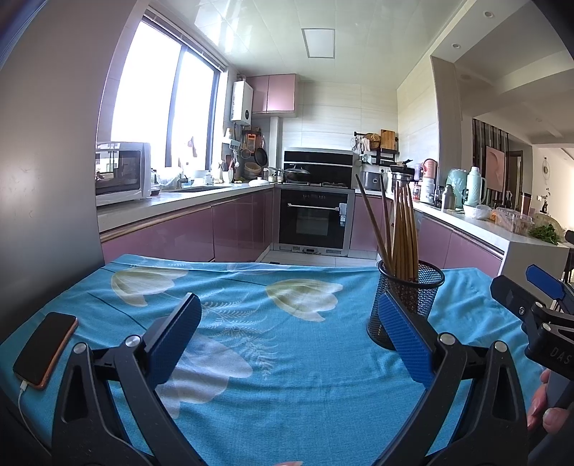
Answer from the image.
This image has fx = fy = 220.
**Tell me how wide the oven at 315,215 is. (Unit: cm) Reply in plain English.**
Looks like 83.4 cm.

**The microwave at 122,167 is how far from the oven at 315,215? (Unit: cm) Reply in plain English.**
Just about 205.7 cm.

